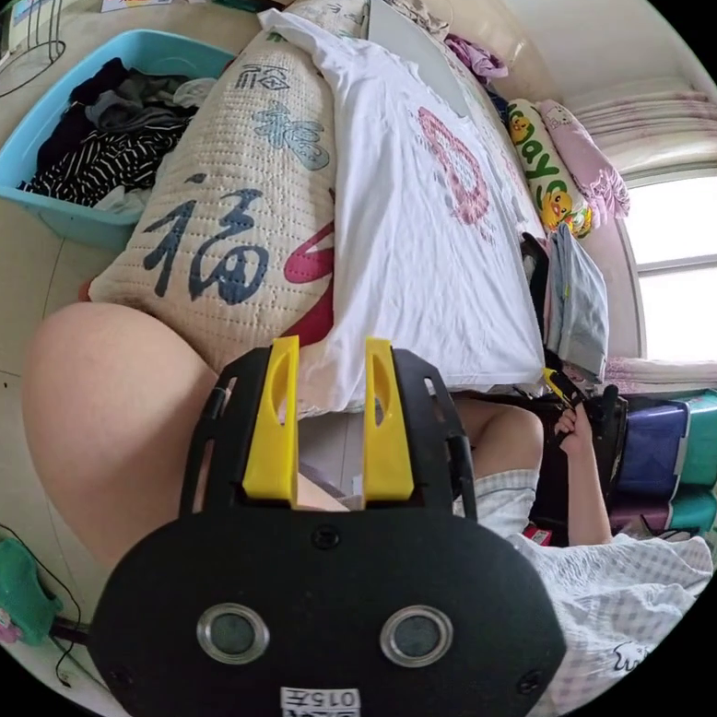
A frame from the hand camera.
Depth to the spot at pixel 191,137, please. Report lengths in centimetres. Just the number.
17.3
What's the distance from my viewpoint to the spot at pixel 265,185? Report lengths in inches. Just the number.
7.5
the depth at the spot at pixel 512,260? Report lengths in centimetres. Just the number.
59.4
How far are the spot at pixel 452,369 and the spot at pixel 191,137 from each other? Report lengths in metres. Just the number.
0.457
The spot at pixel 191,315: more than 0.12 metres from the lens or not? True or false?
true
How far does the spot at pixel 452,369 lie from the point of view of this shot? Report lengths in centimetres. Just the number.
38.5
